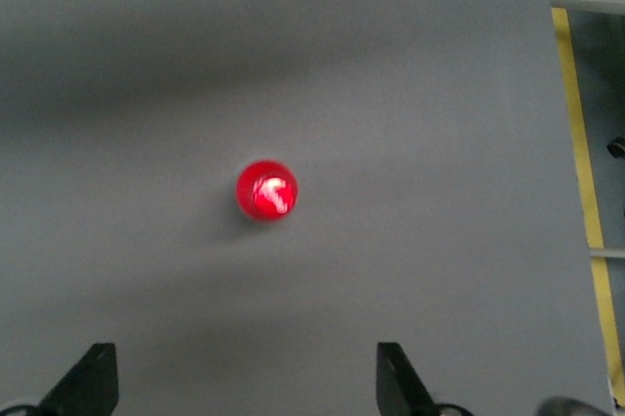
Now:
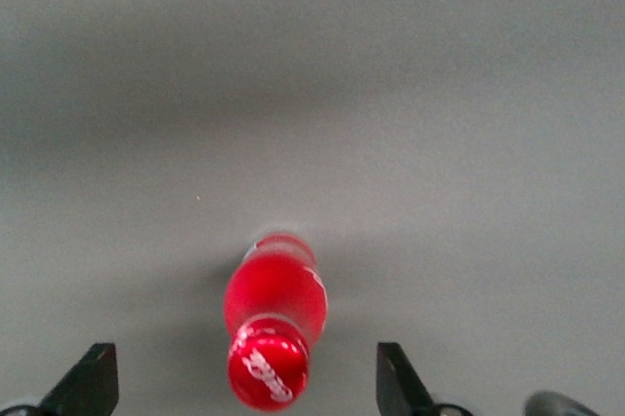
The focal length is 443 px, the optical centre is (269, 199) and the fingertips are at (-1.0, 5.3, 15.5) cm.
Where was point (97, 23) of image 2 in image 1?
[123, 15]
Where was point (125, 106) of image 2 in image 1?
[142, 76]
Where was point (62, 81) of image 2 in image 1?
[94, 57]
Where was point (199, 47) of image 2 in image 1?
[197, 33]
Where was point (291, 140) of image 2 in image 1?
[264, 98]
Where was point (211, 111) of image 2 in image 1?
[206, 79]
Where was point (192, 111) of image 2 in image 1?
[193, 79]
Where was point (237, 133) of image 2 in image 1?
[225, 94]
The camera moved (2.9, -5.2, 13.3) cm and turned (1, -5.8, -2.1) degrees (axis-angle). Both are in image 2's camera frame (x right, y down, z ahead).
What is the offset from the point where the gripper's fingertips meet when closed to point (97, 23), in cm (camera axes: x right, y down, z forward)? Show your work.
Same point in image 1: (123, 15)
Lens distortion: small
Corrected for the turn = (123, 15) rotated by (-1, 5.8, 2.1) degrees = (178, 25)
Disparity in x = 178 − 97 = 81 px
Pixels from centre = 178 − 269 = -91 px
Depth = (focal length × move right − pixels from centre × move ahead) / disparity = (443 × 2.9 − (-91) × 13.3) / 81 = (1284.7 − (-1210.3)) / 81 = 2495 / 81 = 30.8 cm
Right of the camera ≈ -12.0 cm
Down from the camera ≈ -12.4 cm
From the fingertips = (right, down, depth) − fingertips = (-12.0, -12.4, 30.8) − (-1.0, 5.3, 15.5) = (-11.0, -17.7, 15.3) cm
Between the fingers? no
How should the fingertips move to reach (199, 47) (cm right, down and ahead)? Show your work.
Same point in image 1: (197, 33)
Lens distortion: small
Corrected for the turn = (197, 33) rotated by (-1, 5.8, 2.1) degrees = (249, 42)
Disparity in x = 249 − 199 = 50 px
Pixels from centre = 249 − 269 = -20 px
Depth = (focal length × move right − pixels from centre × move ahead) / disparity = (443 × 2.9 − (-20) × 13.3) / 50 = (1284.7 − (-266)) / 50 = 1550.7 / 50 = 31.0 cm
Right of the camera = (x − centre x) × depth / focal length = (199 − 269) × 31.0 / 443 = -4.9 cm
Down from the camera = (y − centre y) × depth / focal length = (47 − 199) × 31.0 / 443 = -10.6 cm
From the fingertips = (right, down, depth) − fingertips = (-4.9, -10.6, 31.0) − (-1.0, 5.3, 15.5) = (-3.9, -15.9, 15.5) cm
Between the fingers? no
